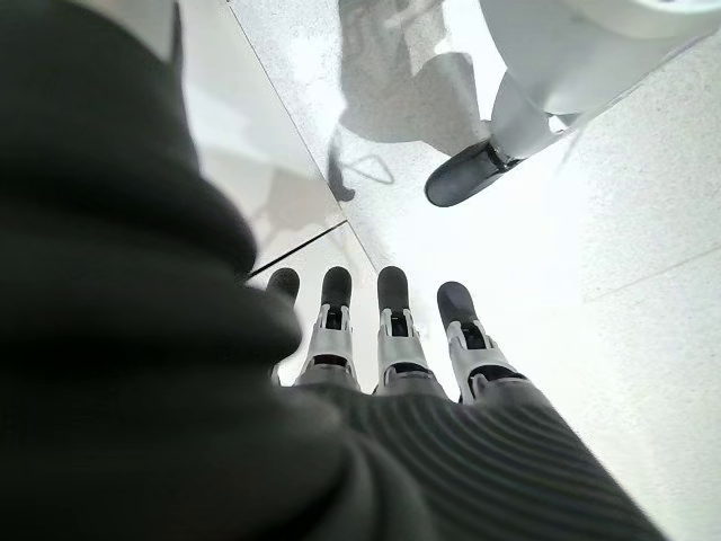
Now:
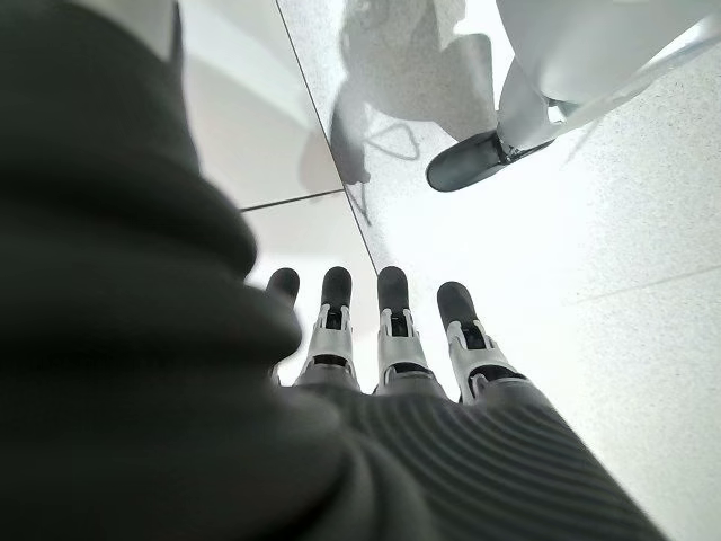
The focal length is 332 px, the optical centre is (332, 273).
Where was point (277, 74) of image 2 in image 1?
[266, 119]
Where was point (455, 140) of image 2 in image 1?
[448, 155]
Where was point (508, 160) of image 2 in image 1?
[505, 168]
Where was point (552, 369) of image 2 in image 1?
[585, 369]
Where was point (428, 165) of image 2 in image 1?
[426, 182]
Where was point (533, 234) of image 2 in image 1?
[542, 236]
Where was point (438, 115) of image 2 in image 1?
[427, 133]
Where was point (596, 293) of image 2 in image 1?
[616, 285]
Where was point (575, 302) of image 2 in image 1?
[596, 298]
